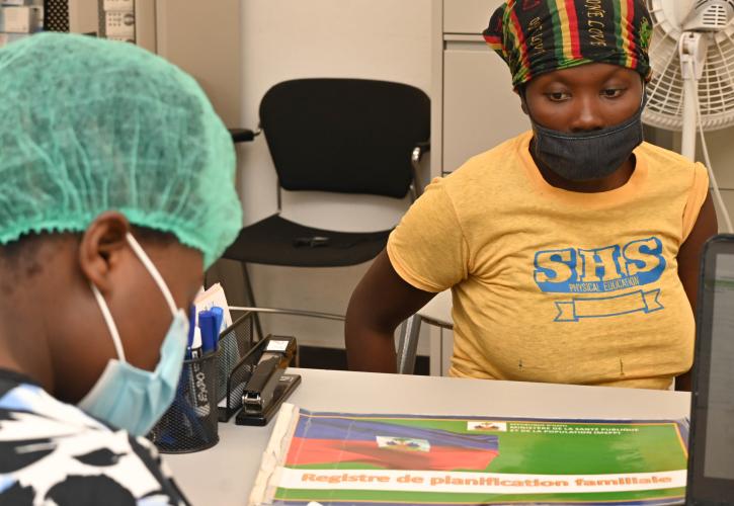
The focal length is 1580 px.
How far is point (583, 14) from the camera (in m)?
1.924
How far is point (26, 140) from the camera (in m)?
1.239
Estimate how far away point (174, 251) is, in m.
1.306
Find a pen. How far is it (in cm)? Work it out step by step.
Location: (198, 378)
Endpoints: (196, 327), (201, 417)
Apparent size = sqrt((201 - 196)^2 + (417 - 327)^2) = 90 px
Actual size: about 9.6 cm
Distance from the camera = focal length * actual size / apparent size = 1580 * 9.6 / 90 = 168.5 cm
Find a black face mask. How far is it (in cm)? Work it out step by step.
Location: (587, 148)
Endpoints: (536, 158), (642, 139)
Apparent size = sqrt((642 - 536)^2 + (158 - 139)^2) = 108 px
Actual size: about 13.2 cm
Distance from the camera = focal length * actual size / apparent size = 1580 * 13.2 / 108 = 193.1 cm
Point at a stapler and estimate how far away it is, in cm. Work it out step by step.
Location: (268, 383)
Endpoints: (250, 424), (289, 337)
Apparent size = sqrt((289 - 250)^2 + (424 - 337)^2) = 95 px
Actual size: about 10.9 cm
Distance from the camera = focal length * actual size / apparent size = 1580 * 10.9 / 95 = 181.3 cm
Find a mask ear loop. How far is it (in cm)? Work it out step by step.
Location: (152, 272)
Endpoints: (128, 232), (177, 311)
Apparent size = sqrt((177 - 128)^2 + (311 - 232)^2) = 93 px
Actual size: about 7.5 cm
Distance from the camera = focal length * actual size / apparent size = 1580 * 7.5 / 93 = 127.4 cm
